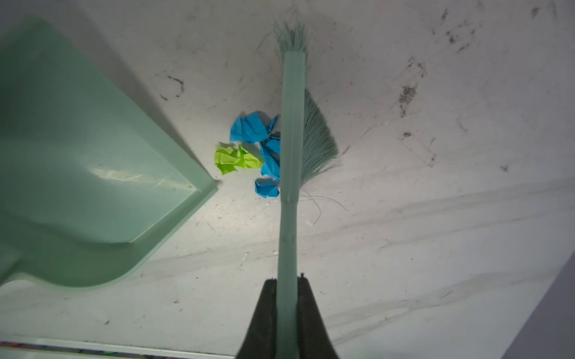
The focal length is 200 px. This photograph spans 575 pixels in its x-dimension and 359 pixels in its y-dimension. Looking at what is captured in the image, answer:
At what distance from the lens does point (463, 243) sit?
25.4 centimetres

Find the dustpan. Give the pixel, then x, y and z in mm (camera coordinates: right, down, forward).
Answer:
(78, 140), at (-160, -25, 157)

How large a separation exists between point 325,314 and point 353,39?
28.4cm

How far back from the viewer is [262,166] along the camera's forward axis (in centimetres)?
19.0

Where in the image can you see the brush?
(292, 124)

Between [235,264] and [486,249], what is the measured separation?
1.049ft

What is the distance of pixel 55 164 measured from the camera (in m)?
0.157

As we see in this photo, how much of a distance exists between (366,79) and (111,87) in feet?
0.696

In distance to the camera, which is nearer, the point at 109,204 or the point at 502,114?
the point at 109,204

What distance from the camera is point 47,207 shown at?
16.1cm

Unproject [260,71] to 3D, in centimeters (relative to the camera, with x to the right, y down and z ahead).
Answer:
(-2.0, -8.1, 17.1)

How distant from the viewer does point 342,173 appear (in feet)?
0.676

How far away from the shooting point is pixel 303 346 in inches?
2.40

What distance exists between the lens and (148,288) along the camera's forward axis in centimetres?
20.8

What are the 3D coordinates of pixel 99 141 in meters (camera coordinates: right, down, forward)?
(-0.147, -0.024, 0.161)

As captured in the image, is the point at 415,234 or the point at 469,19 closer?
the point at 469,19

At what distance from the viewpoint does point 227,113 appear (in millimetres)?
176

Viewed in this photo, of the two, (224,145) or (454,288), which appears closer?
(224,145)

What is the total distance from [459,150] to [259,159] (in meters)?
0.215
